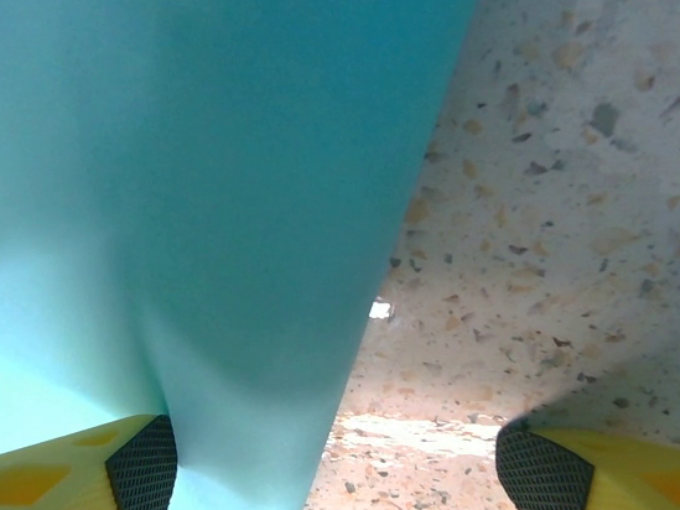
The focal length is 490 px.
the surface at column 86, row 384/the surface at column 497, row 341 farther from lens = The surface at column 86, row 384
distance camera to the surface at column 389, row 113 = 6.4 centimeters
further back: the surface at column 574, row 225 or the surface at column 235, row 370 = The surface at column 235, row 370
lens-to-surface at column 237, row 347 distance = 8.7 centimeters
the surface at column 453, row 243 distance to camera = 7.2 centimeters
Euclidean distance the surface at column 453, row 243 to the surface at column 574, row 225 = 1.7 centimeters
